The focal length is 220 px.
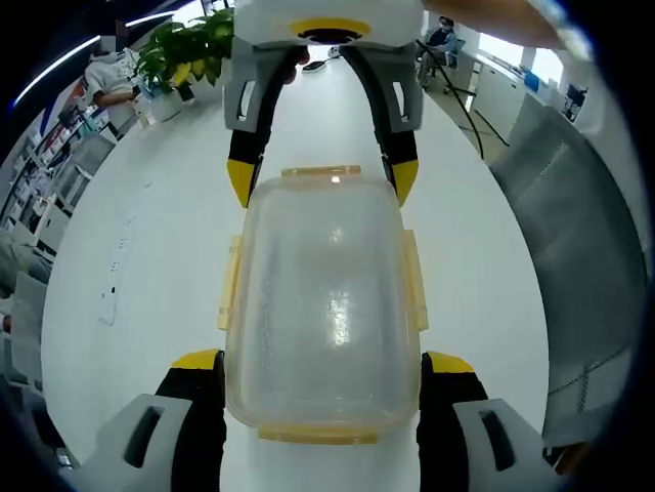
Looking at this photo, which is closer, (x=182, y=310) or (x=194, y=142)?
(x=182, y=310)

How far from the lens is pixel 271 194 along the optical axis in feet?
0.582

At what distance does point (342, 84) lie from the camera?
1.345 ft

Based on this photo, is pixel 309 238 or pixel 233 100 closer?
pixel 233 100

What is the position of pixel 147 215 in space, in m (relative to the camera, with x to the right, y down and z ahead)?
(-0.289, -0.062, 0.264)

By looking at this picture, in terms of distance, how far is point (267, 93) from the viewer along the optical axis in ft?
0.319

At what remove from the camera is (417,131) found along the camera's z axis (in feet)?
0.965

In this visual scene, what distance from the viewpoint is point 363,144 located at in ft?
0.916

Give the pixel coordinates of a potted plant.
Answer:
(185, 51)

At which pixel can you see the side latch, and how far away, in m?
(230, 283), 0.138 m

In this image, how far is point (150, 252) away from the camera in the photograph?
22.8cm

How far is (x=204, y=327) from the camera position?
180 mm

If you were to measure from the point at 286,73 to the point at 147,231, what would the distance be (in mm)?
299

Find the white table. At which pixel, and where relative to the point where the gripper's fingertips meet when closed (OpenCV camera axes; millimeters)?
(154, 256), offset (-226, -46, 100)

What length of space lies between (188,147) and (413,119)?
17.03 inches

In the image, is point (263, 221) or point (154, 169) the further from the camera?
point (154, 169)

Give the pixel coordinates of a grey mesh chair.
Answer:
(582, 256)

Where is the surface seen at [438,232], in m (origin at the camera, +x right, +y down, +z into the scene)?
(0.120, -0.023, 0.206)

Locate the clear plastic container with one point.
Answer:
[323,298]

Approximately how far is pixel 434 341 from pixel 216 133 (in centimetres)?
48.0

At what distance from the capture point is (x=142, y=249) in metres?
0.233

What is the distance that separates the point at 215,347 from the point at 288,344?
8.9cm
